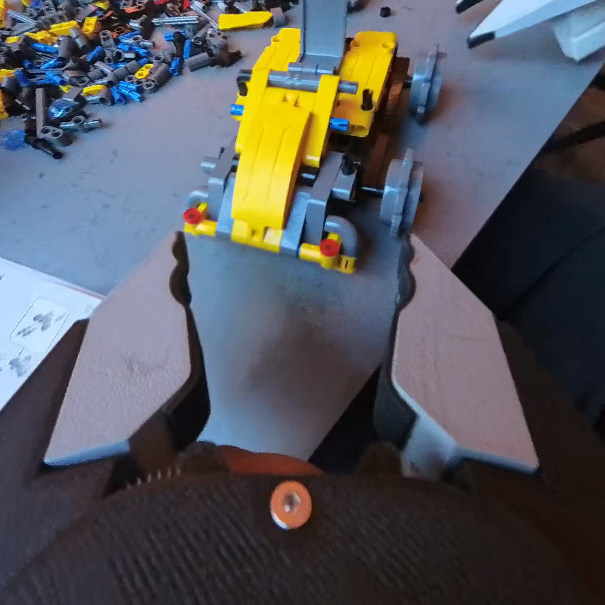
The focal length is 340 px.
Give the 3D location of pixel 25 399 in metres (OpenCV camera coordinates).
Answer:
(-0.055, 0.019, 0.070)

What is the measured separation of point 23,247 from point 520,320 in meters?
0.328

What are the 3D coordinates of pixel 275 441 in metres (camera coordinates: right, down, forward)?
(-0.011, 0.054, 0.144)

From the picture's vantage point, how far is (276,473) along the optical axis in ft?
0.380

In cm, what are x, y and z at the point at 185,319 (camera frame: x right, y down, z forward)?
(-3.0, 0.4, 8.9)

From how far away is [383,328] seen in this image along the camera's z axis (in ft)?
0.518

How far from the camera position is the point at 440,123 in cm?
19.8

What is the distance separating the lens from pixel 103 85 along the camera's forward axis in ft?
0.675

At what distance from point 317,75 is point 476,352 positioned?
5.24 inches

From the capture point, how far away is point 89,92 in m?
0.205

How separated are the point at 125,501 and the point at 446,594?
0.044m

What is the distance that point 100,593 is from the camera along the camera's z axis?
0.046m

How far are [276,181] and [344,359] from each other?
0.081m

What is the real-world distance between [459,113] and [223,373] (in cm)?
20.2

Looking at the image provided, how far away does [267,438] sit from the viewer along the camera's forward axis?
144 millimetres

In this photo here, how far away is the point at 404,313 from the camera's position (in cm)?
9.2

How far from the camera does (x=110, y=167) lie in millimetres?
193

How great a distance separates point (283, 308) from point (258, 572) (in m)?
0.119
